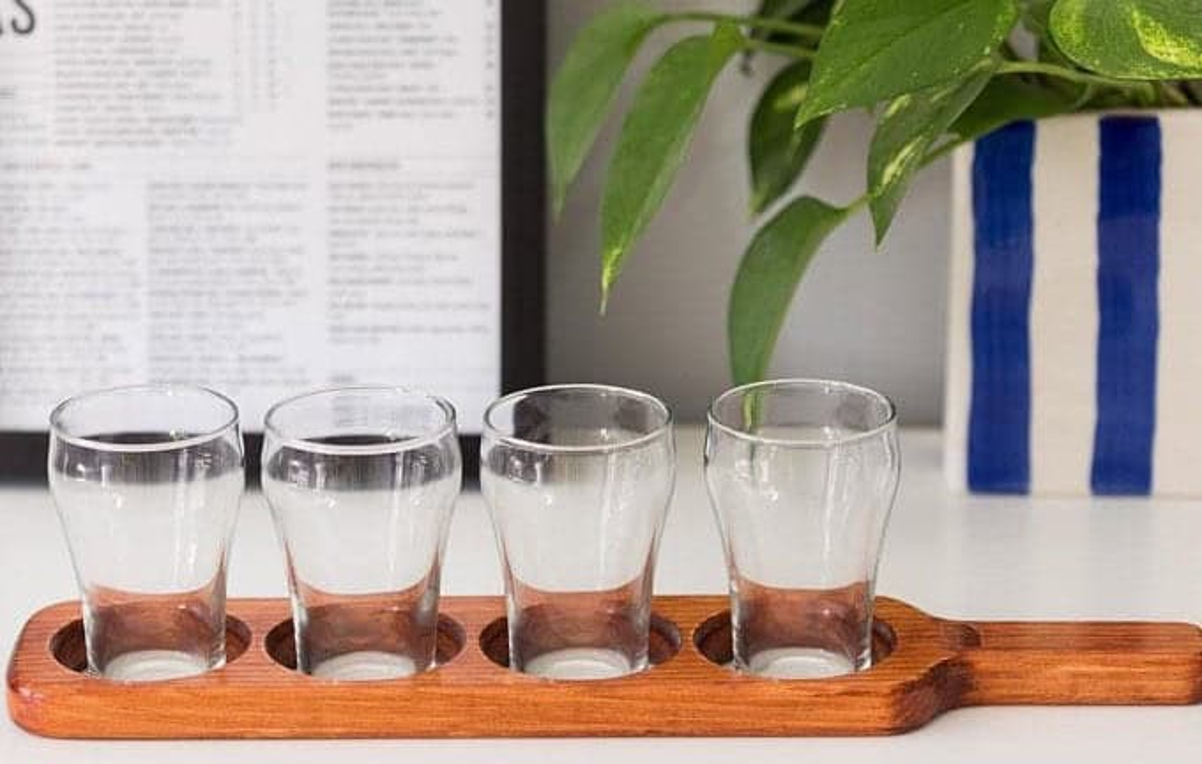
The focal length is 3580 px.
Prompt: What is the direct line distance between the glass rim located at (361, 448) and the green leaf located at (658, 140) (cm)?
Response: ~21 centimetres

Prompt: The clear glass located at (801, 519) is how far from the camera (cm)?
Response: ~115 centimetres

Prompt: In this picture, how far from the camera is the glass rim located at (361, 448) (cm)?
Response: ~113 centimetres

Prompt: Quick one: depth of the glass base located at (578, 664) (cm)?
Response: ~117 centimetres

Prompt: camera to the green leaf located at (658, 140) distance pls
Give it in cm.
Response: ~128 centimetres

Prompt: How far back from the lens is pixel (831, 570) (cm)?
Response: ~116 centimetres

